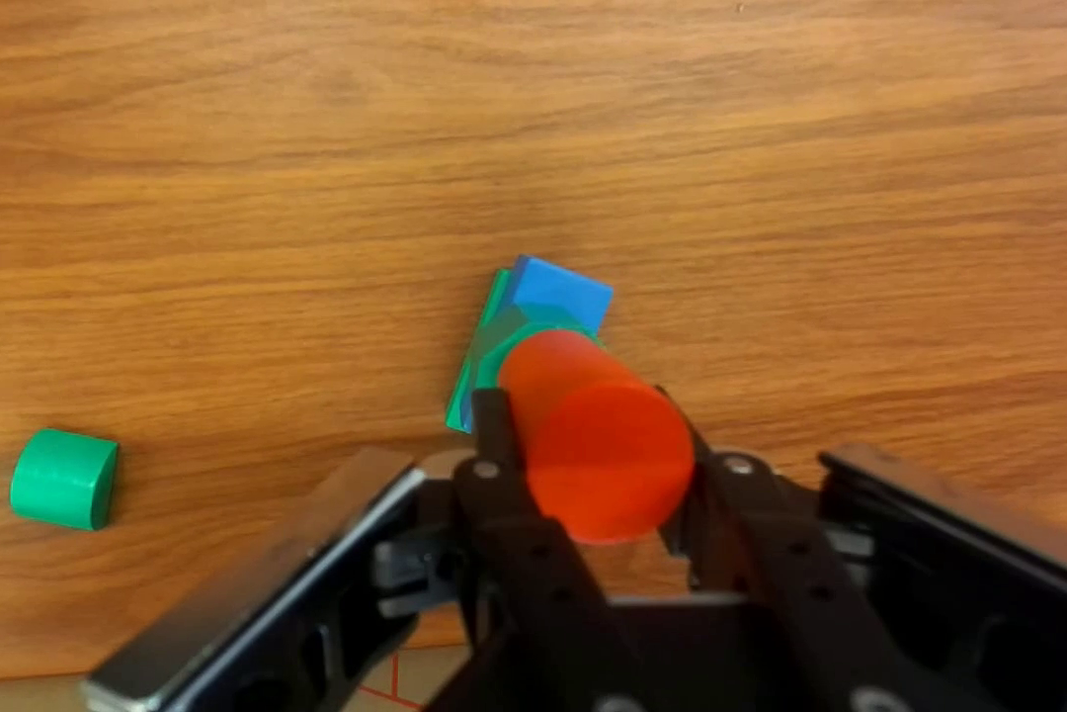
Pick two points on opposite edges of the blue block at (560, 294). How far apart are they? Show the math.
True size ≈ 3.3 cm
Opposite edges: (509, 280), (607, 308)
Size in pixels = √((607 − 509)² + (308 − 280)²) = 102 px
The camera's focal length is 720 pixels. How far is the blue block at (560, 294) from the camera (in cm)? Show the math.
Distance from the camera = focal length × true size ÷ size in pixels = 720 × 3.3 ÷ 102 = 23.3 cm
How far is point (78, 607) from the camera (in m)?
0.287
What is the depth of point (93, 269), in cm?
26.2
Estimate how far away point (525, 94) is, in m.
0.252
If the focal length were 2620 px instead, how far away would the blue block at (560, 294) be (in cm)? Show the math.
Distance from the camera = focal length × true size ÷ size in pixels = 2620 × 3.3 ÷ 102 = 84.8 cm
